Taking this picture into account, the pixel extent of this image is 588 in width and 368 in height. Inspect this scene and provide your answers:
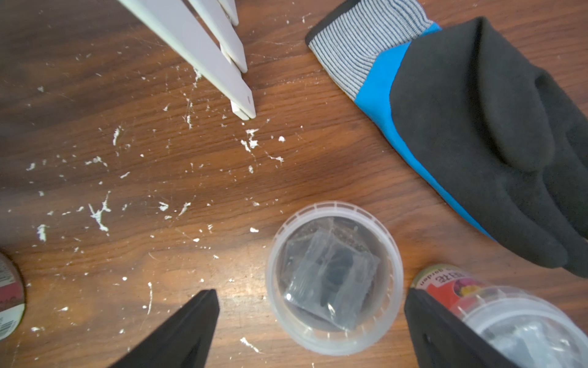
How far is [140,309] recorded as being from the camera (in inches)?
7.19

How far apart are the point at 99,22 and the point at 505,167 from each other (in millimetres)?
350

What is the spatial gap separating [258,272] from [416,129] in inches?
6.53

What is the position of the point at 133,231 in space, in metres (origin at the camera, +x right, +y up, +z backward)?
(-0.153, -0.038, -0.183)

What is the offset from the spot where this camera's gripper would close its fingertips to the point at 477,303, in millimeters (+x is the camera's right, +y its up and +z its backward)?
(86, -7, -14)

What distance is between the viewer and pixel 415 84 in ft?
0.493

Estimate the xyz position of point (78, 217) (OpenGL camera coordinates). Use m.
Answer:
(-0.205, -0.027, -0.186)

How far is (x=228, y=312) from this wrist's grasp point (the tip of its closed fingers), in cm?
12.0

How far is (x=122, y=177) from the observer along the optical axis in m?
0.183

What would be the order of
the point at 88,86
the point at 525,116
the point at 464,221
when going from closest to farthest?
the point at 525,116 → the point at 464,221 → the point at 88,86

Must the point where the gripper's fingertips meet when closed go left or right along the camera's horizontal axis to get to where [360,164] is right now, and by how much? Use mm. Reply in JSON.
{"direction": "right", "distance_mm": 41}

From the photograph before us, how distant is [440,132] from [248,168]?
0.153 m

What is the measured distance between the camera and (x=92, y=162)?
0.607 ft

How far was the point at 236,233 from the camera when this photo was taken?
0.176 metres

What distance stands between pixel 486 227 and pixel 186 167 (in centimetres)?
24.1

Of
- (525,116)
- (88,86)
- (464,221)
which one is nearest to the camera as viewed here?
(525,116)

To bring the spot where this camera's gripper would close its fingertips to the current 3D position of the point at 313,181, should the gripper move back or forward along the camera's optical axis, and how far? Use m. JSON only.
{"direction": "forward", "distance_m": 0.078}

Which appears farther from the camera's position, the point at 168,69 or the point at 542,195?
the point at 168,69

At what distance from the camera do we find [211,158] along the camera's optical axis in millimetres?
178

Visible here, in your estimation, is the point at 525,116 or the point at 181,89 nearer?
the point at 525,116

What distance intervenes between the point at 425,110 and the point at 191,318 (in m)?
0.181

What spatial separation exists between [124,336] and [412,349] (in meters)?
0.249

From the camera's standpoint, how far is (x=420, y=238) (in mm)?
166

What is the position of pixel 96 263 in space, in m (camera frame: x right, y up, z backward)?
(-0.188, -0.066, -0.185)

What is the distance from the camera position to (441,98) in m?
0.151

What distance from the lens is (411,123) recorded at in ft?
0.510
